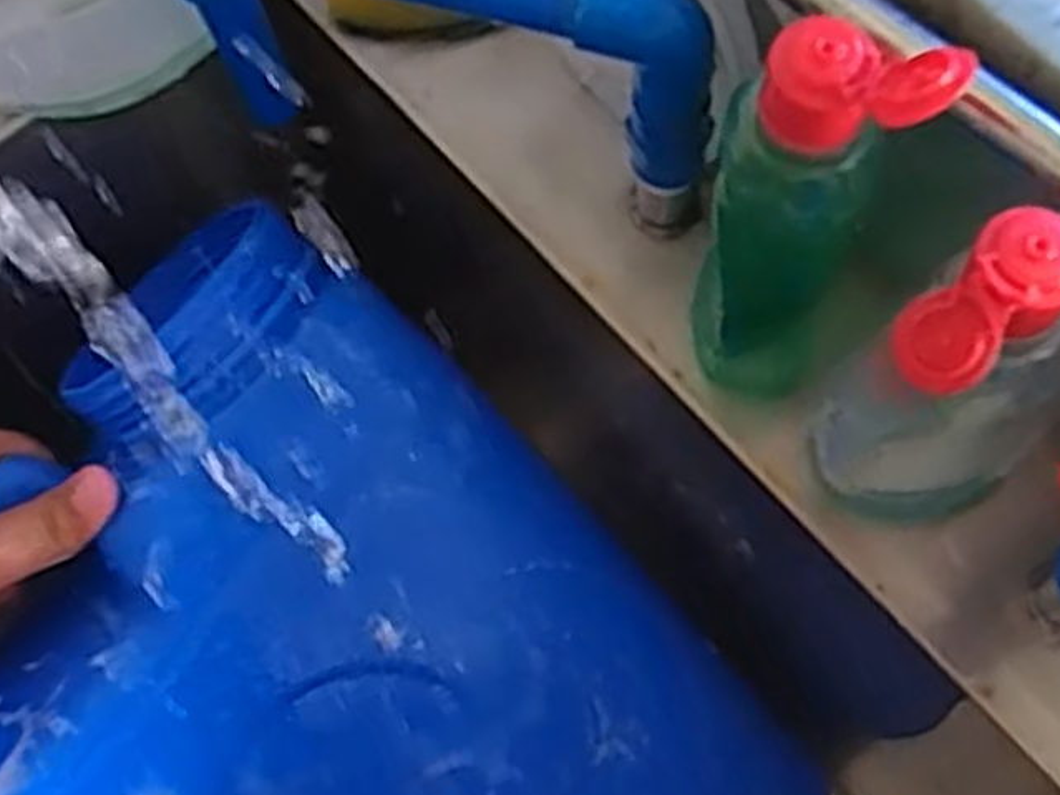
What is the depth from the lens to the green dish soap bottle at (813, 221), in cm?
36.8
